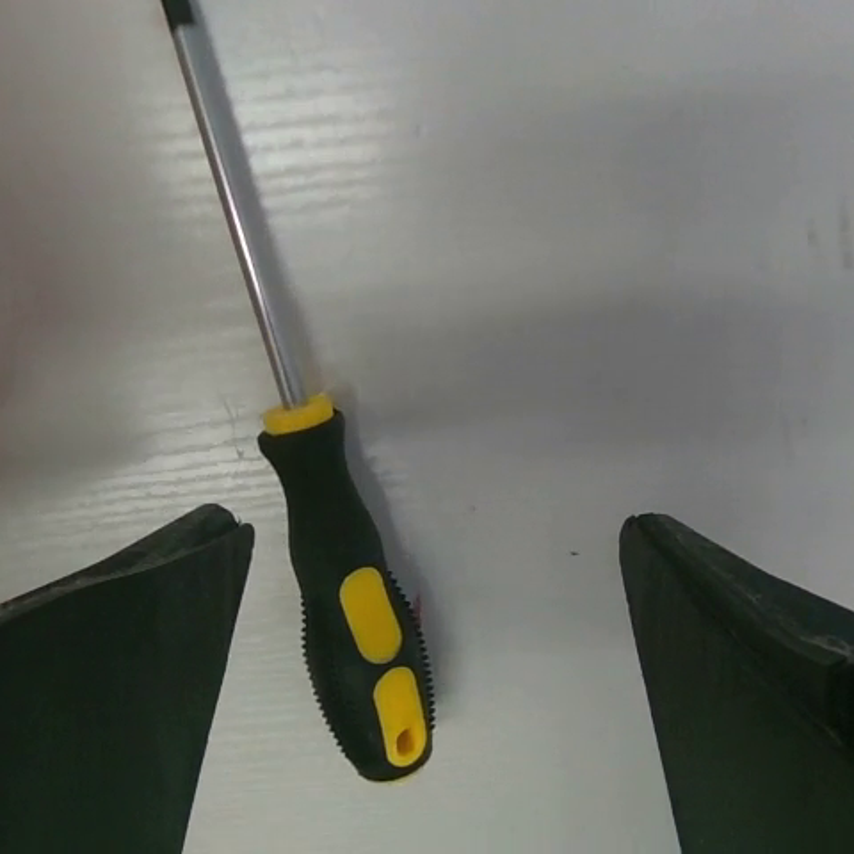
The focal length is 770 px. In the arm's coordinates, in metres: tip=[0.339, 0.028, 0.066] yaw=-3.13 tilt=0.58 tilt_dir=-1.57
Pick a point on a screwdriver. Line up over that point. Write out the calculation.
Screwdriver: at (303, 420)
Spot straight below the gripper: (433, 432)
Error right in the image ≈ -0.031 m
Error up in the image ≈ 0.007 m
Image right, in the arm's axes = (cos(yaw), sin(yaw)) = (cos(-3.13), sin(-3.13)) = (-1.000, -0.012)
Image up, in the arm's axes = (-sin(yaw), cos(yaw)) = (0.012, -1.000)
Move = error right × image right + error up × image up = -0.031 × (-1.000, -0.012) + 0.007 × (0.012, -1.000) = (0.031, -0.007) m
New position = tip + move = (0.339, 0.028) + (0.031, -0.007) = (0.370, 0.021) m
Distance to move = √(0.031² + (-0.007)²) = 0.032 m
Already lined up (within 0.02 m)? 0.032 ≥ 0.02, so no
